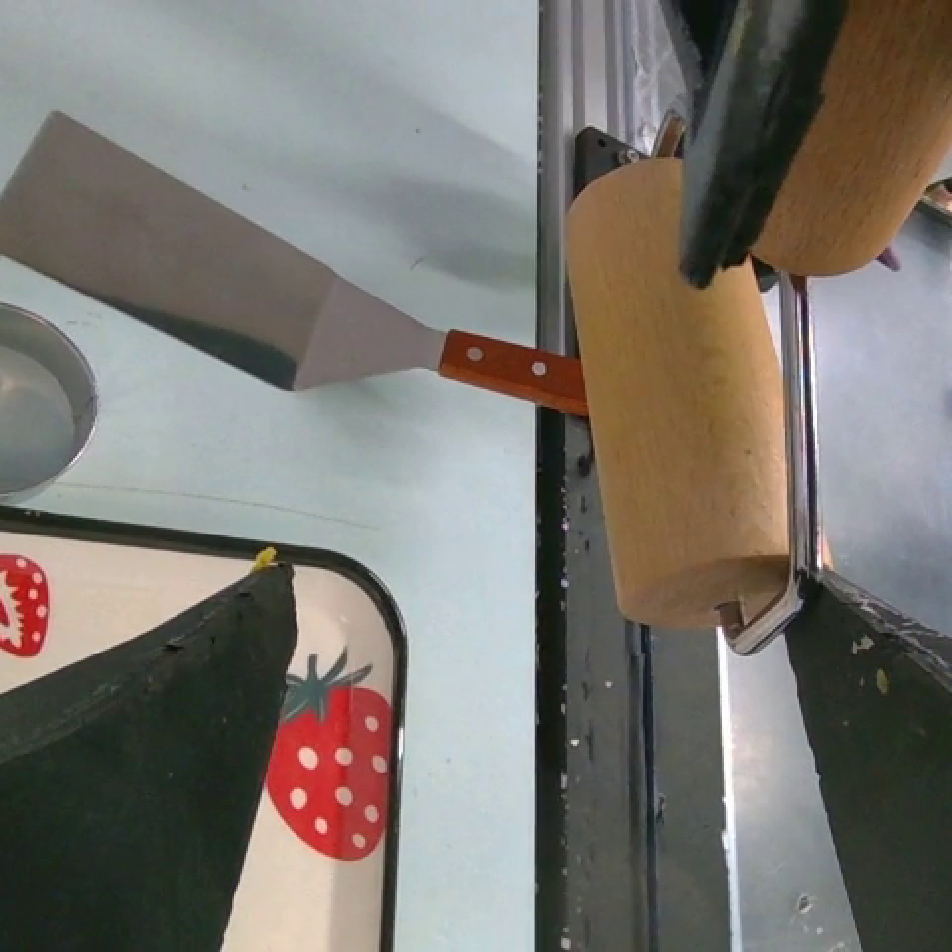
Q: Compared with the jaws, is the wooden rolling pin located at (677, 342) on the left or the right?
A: Right.
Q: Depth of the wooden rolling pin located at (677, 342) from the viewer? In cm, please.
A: 16.8 cm.
